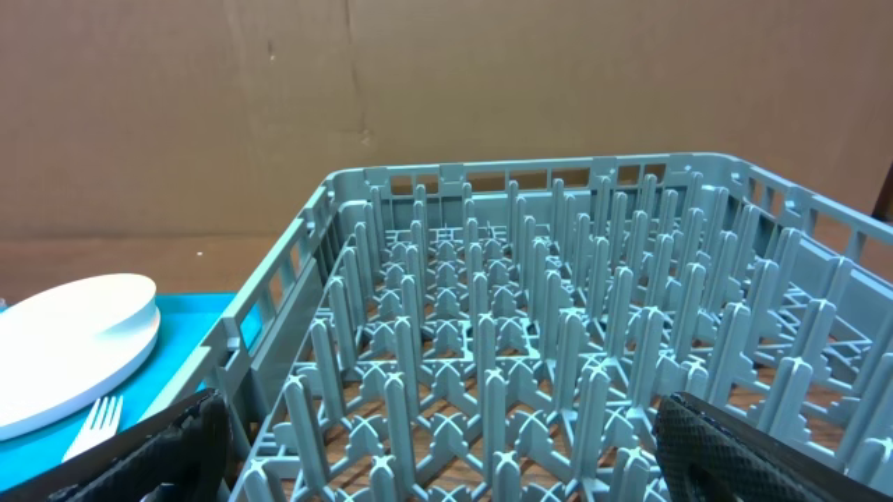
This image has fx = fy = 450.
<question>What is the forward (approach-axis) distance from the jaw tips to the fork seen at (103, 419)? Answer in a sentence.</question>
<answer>In the gripper's forward direction, the gap from the tips to the fork seen at (103, 419) measures 173 mm.</answer>
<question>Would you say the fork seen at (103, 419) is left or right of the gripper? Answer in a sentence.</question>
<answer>The side of the gripper that the fork seen at (103, 419) is on is the left.</answer>
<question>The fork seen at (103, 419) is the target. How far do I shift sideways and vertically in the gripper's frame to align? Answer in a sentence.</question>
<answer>In the gripper's own frame, pointing the fingers straight at the fork seen at (103, 419) calls for a shift of 249 mm left and 179 mm down.</answer>
